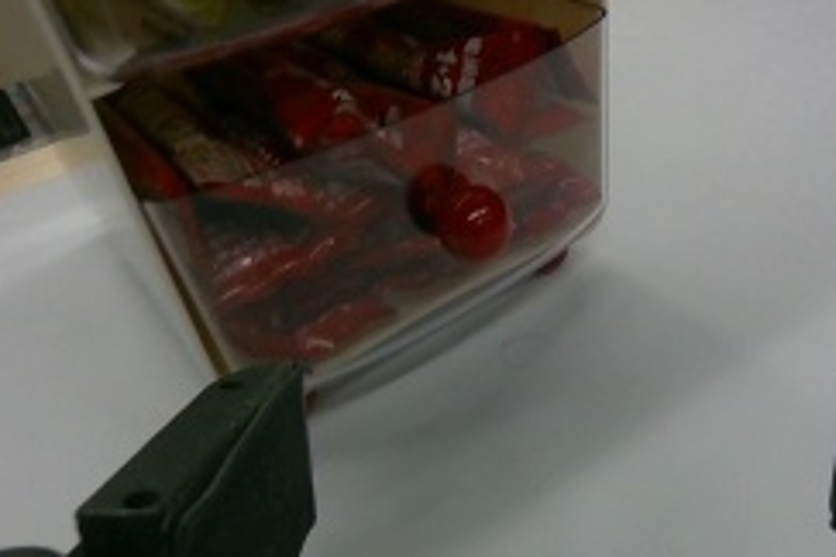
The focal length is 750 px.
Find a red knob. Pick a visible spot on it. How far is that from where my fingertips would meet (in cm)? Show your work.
Where the fingertips would meet: at (579, 397), depth ≈ 11.4 cm
Red knob: at (466, 218), depth ≈ 16.7 cm
Forward = object depth - fingertip depth = 16.7 - 11.4 = 5.3 cm
Right of the fingertips ≈ -2.1 cm
Down from the fingertips ≈ -3.6 cm
Distance = √(forward² + right² + down²) = √(5.3² + (-2.1)² + (-3.6)²) = 6.7 cm
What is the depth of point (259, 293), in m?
0.167
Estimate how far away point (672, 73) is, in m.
0.345
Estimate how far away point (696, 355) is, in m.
0.214
